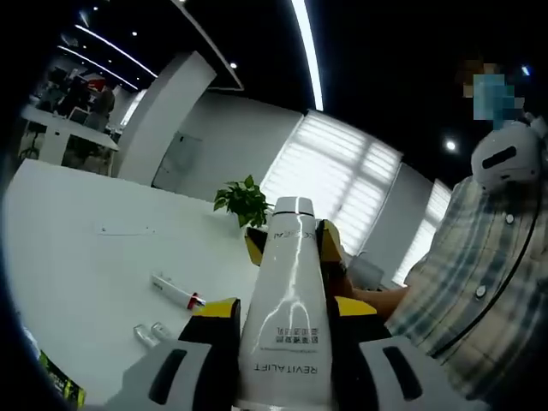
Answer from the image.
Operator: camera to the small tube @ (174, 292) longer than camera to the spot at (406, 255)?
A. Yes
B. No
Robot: B
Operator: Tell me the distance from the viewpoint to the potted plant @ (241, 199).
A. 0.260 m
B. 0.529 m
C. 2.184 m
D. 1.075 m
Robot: D
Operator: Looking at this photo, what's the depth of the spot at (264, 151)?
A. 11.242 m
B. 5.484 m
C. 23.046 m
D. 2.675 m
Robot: D
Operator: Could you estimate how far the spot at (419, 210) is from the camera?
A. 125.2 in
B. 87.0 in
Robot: B
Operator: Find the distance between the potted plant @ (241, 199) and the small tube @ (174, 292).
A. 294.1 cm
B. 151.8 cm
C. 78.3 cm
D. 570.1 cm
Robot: C
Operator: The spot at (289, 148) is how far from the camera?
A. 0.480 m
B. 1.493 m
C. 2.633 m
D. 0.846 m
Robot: C
